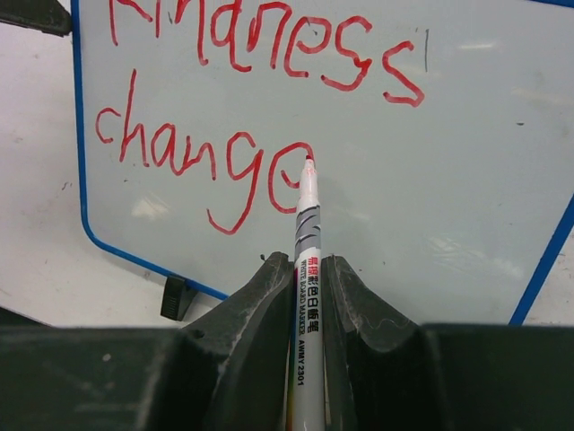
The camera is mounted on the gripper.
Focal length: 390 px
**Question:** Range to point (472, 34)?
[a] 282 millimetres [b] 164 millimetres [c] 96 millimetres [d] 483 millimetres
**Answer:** [b]

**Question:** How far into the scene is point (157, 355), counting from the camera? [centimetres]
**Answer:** 3.1 centimetres

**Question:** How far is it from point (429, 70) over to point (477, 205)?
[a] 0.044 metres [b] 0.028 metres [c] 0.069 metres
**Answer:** [c]

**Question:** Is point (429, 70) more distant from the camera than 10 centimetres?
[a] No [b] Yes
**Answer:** [b]

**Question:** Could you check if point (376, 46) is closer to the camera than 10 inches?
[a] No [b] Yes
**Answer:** [b]

